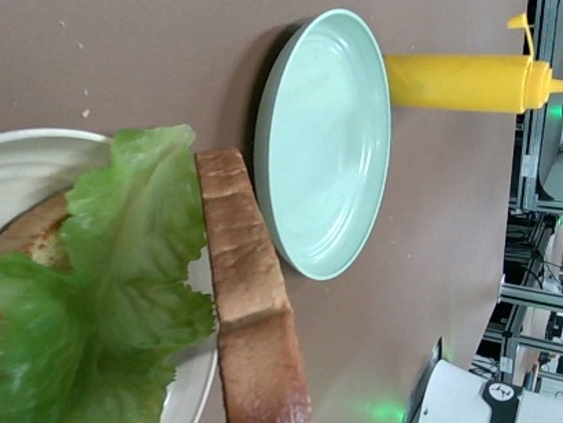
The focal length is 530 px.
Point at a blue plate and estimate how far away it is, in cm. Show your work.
Pixel: (322, 162)
Endpoints: (322, 15), (322, 279)
Size in the image = 279 - 15 = 264 px
True size ≈ 19.5 cm
Distance = focal length · true size / size in the image = 530 · 19.5 / 264 = 39.1 cm
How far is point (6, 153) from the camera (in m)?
0.200
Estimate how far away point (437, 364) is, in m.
0.906
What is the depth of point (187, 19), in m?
0.286
